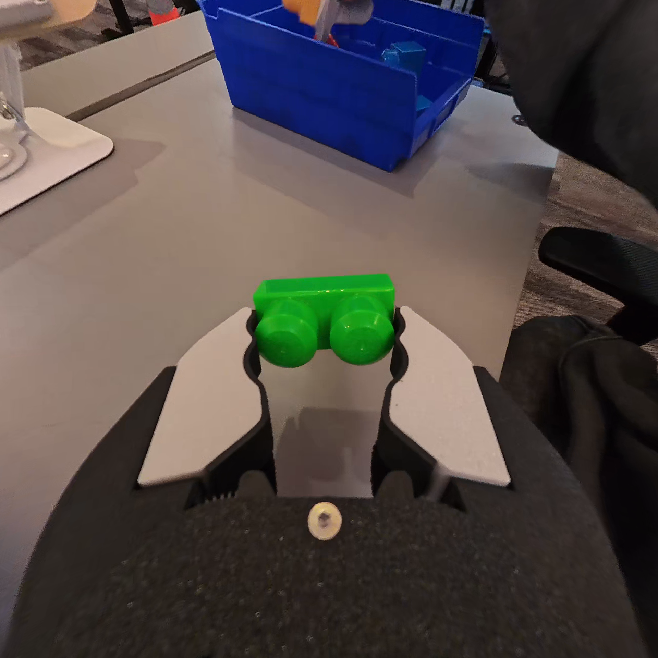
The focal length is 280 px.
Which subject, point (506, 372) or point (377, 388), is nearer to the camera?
point (377, 388)

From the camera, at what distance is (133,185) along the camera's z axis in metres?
0.310

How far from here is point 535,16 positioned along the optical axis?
0.854ft

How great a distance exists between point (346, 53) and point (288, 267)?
217 millimetres

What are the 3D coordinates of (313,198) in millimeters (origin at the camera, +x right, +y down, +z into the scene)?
(-18, -151, 319)

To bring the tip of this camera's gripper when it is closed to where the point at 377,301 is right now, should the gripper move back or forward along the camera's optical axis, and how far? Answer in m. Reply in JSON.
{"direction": "back", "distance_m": 0.024}

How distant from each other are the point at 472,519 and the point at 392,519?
0.014 meters

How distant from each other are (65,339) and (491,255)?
0.397 meters

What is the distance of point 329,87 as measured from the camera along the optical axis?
30.6 centimetres

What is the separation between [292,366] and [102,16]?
3931 mm

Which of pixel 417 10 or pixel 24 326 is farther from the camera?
pixel 417 10

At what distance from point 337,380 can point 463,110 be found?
498 mm

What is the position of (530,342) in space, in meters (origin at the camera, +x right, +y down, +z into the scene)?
(0.244, 0.017, 0.334)

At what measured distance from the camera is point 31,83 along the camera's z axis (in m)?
0.403

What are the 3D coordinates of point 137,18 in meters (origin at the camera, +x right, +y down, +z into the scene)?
(-1.630, -2.646, 2.351)

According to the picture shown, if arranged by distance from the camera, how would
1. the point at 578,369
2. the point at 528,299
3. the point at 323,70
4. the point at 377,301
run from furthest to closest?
1. the point at 528,299
2. the point at 323,70
3. the point at 578,369
4. the point at 377,301

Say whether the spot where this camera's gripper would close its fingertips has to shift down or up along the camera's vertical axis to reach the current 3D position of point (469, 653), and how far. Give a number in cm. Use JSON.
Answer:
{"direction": "down", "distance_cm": 5.2}

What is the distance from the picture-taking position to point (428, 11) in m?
0.364

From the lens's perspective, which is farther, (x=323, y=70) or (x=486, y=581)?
(x=323, y=70)

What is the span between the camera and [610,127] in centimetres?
26.1

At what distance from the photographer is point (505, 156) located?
385 mm

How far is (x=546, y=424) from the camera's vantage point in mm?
270

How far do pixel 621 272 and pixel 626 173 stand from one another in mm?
114

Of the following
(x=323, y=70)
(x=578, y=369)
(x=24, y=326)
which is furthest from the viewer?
(x=323, y=70)

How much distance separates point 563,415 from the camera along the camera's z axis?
0.895 feet

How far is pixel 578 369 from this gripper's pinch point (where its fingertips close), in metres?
0.285

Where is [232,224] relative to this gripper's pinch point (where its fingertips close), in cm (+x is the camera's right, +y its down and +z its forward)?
(-10.1, -10.0, 14.7)
